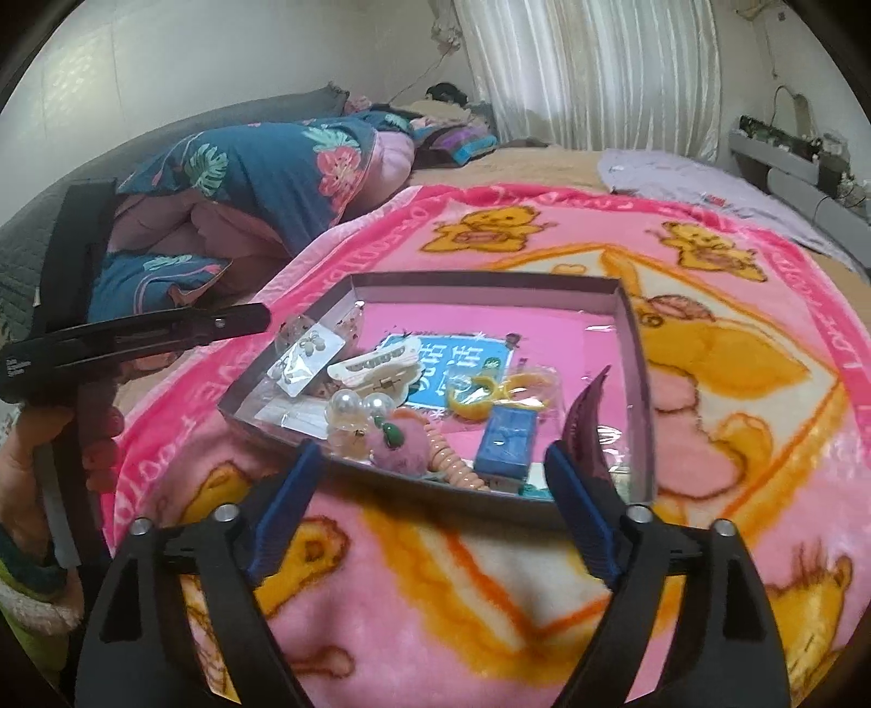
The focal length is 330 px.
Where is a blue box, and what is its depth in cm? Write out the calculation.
Pixel: (505, 441)
Edge pixels: (481, 439), (532, 450)
Apparent span = sqrt((532 - 481)^2 + (450 - 439)^2) = 52 px
Real span: about 2.9 cm
Depth = focal length * real span / apparent span = 330 * 2.9 / 52 = 18.4 cm
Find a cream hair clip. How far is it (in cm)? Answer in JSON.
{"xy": [376, 367], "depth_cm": 23.7}
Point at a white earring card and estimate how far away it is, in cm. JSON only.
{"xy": [307, 354], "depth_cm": 26.0}
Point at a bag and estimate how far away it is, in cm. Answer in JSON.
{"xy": [490, 394], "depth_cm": 22.7}
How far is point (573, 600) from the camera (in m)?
0.121
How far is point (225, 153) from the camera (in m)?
0.386
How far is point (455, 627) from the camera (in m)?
0.122
